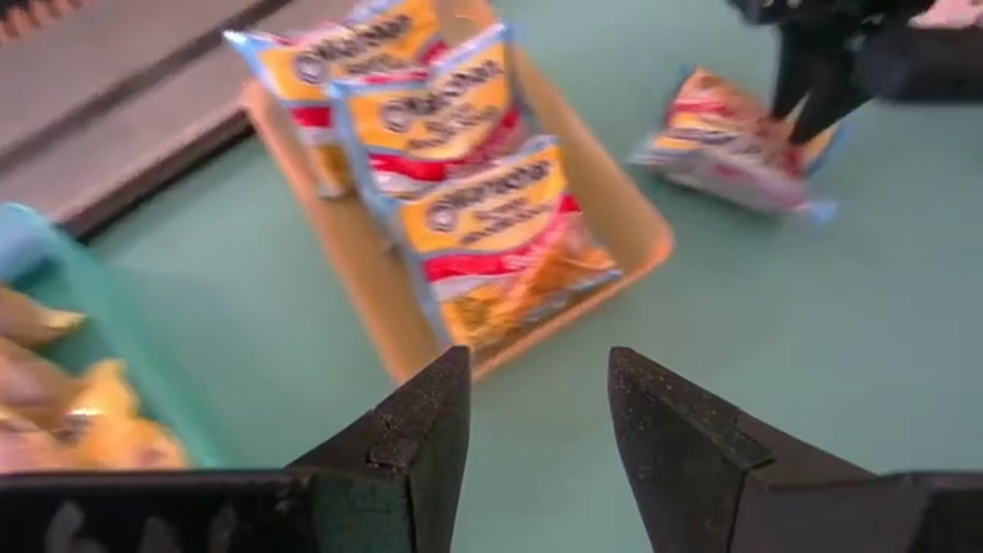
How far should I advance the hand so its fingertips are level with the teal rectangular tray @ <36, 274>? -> About 22.0 centimeters, forward only.
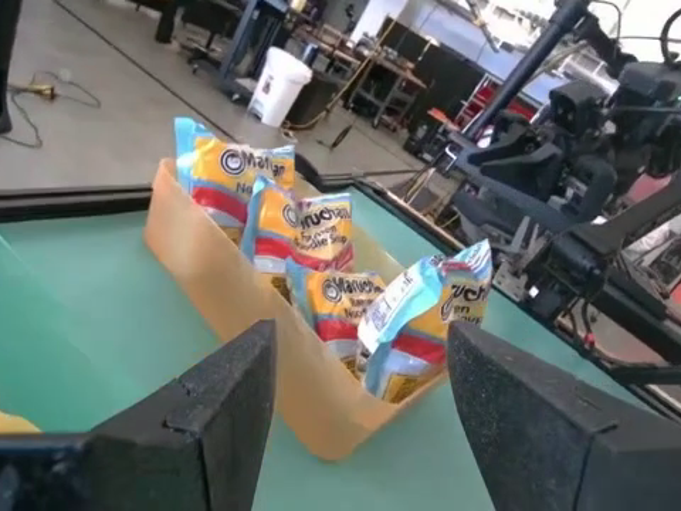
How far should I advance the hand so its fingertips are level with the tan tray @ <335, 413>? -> About 12.2 centimeters, forward only.
